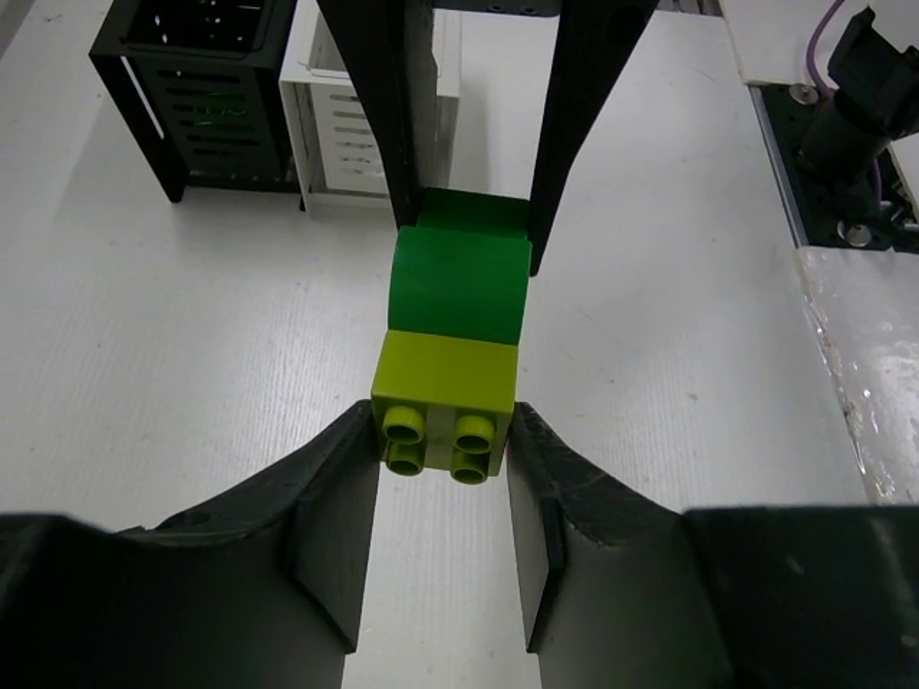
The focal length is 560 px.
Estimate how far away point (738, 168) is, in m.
0.515
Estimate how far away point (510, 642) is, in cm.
32.7
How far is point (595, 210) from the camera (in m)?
0.477
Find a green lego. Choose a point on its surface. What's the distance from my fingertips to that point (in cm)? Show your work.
Where the fingertips would meet: pixel (441, 413), depth ≈ 14.9 cm
Green lego: pixel (441, 395), depth ≈ 12.5 cm
Ahead = object depth - fingertip depth = 12.5 - 14.9 = -2.4 cm
Right of the fingertips ≈ 0.1 cm
Down from the fingertips ≈ -0.7 cm
Distance = sqrt(ahead^2 + right^2 + down^2) = sqrt((-2.4)^2 + 0.1^2 + (-0.7)^2) = 2.5 cm
